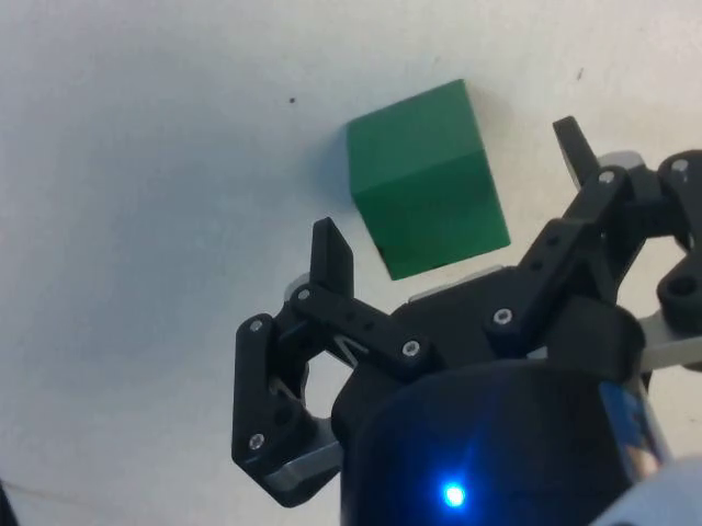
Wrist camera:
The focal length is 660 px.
**Question:** The green block: how wide?
**Answer:** about 0.048m

